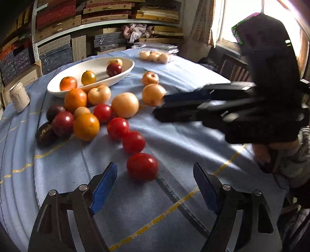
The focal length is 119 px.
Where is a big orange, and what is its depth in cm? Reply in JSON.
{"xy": [75, 99], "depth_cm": 15.9}
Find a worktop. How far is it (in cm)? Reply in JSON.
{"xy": [64, 186], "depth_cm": 9.9}
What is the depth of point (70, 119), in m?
0.14
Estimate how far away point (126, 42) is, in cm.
110.7
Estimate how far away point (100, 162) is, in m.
0.13
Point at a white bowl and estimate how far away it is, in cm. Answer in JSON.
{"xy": [123, 72], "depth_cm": 23.0}
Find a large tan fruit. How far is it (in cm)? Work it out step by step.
Pixel: (125, 104)
Opposite edges: (113, 111), (138, 99)
Span in pixels = √((138 - 113)² + (111 - 99)²) = 28 px
Physical span ≈ 4.3 cm
Distance = focal length · physical span / span in pixels = 119 · 4.3 / 28 = 18.3 cm
